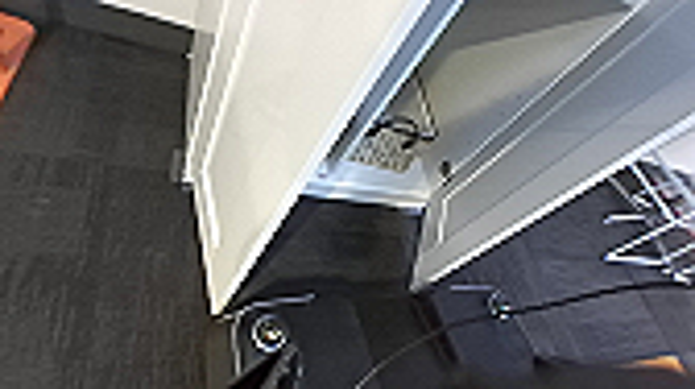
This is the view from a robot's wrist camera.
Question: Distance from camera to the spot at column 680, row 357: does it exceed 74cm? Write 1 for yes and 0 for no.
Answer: 1

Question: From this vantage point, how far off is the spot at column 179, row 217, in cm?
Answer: 93.6

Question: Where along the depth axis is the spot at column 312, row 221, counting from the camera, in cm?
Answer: 112.5

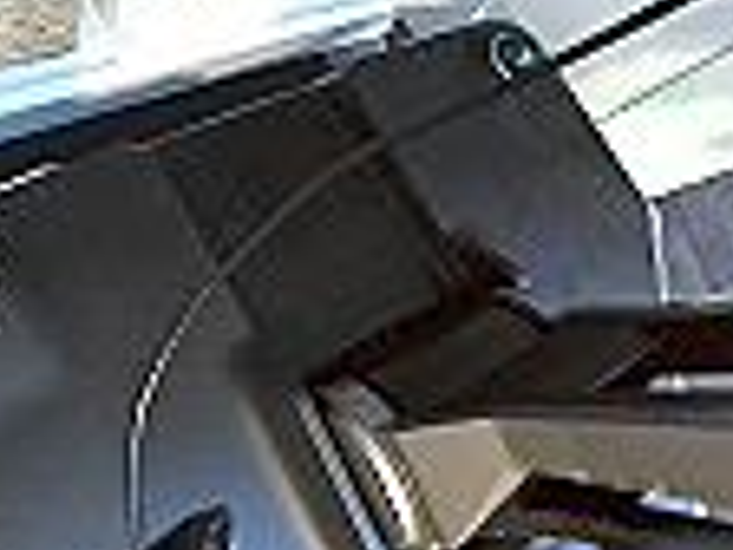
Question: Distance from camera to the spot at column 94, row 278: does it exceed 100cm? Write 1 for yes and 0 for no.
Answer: 0

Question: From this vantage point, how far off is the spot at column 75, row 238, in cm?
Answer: 41.5

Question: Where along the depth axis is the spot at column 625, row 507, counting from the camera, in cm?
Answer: 26.9

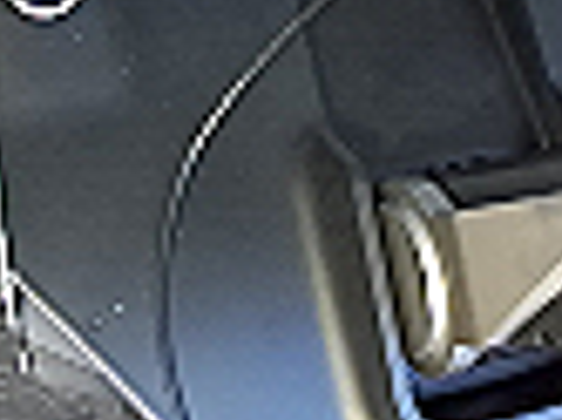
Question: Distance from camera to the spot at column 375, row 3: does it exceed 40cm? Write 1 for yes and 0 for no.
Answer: 1

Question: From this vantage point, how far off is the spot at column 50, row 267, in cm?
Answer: 38.4

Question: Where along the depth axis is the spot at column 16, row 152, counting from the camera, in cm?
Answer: 39.5

